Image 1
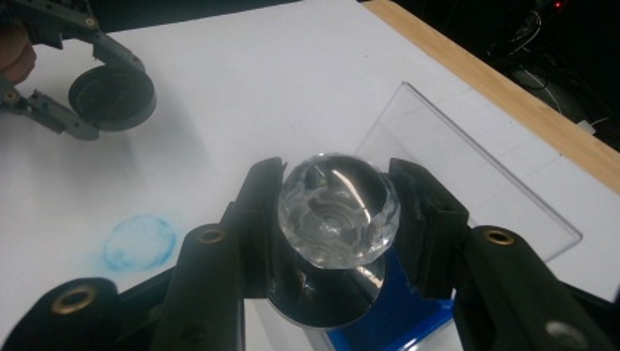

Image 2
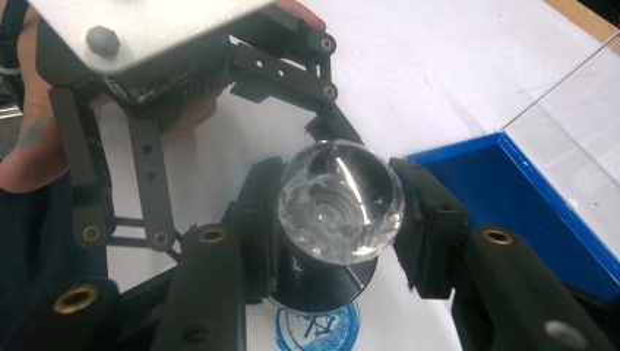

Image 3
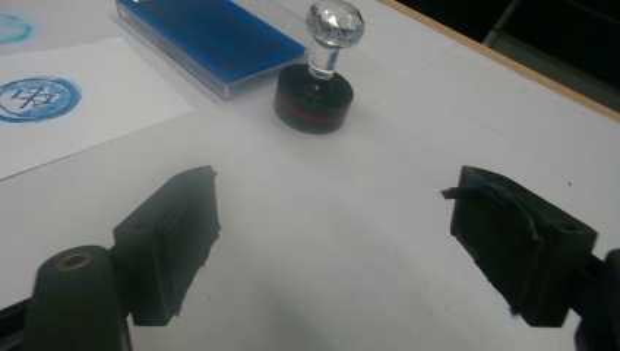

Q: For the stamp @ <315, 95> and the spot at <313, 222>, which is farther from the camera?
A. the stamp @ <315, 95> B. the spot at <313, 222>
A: A
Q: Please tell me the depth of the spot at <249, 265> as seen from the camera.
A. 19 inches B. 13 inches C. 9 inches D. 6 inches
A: D
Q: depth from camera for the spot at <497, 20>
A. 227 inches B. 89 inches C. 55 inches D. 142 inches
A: C
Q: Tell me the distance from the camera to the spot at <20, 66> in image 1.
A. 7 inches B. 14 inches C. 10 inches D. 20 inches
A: C
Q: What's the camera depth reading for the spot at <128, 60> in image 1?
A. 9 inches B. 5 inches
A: A
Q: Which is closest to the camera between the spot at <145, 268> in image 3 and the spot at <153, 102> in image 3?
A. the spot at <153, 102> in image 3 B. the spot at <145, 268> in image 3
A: B
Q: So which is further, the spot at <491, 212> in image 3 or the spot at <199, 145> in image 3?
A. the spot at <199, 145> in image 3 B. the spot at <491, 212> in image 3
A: A
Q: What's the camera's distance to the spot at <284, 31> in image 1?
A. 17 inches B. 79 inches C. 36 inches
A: A
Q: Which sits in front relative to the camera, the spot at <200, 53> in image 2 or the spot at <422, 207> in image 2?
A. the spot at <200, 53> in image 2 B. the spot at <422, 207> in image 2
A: B
